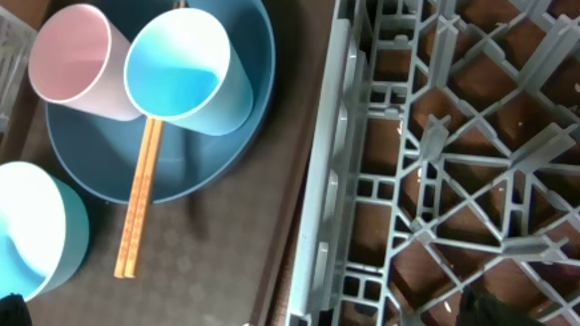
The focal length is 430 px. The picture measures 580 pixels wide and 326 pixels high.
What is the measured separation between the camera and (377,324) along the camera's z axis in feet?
0.950

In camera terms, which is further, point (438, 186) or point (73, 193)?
point (73, 193)

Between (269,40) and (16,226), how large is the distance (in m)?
0.292

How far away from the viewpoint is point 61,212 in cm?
32.1

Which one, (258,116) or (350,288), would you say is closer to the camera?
(350,288)

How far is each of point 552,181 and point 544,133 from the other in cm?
5.2

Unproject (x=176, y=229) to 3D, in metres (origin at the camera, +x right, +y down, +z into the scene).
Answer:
(-0.093, 0.055, 0.345)

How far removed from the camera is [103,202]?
0.366m

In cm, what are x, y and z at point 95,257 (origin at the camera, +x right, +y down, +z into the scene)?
(-17.0, 8.3, 35.7)

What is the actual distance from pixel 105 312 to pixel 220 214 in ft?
0.428

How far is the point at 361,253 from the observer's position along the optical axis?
30.7cm

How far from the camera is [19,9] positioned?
1.448 feet

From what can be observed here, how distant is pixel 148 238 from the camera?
1.144 ft

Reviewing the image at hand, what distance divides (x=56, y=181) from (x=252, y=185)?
16.2 cm

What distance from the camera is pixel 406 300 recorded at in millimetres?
292

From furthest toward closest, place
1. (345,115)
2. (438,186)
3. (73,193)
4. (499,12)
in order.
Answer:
(73,193), (499,12), (438,186), (345,115)

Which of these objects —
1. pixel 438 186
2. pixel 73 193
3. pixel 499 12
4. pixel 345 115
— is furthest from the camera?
pixel 73 193

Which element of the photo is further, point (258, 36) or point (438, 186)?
point (258, 36)

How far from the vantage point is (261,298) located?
0.313 meters

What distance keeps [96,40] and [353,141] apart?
0.212 metres

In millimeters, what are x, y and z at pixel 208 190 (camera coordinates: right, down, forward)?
(-67, 23, 345)

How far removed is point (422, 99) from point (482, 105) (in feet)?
0.123

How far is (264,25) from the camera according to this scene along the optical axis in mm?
317
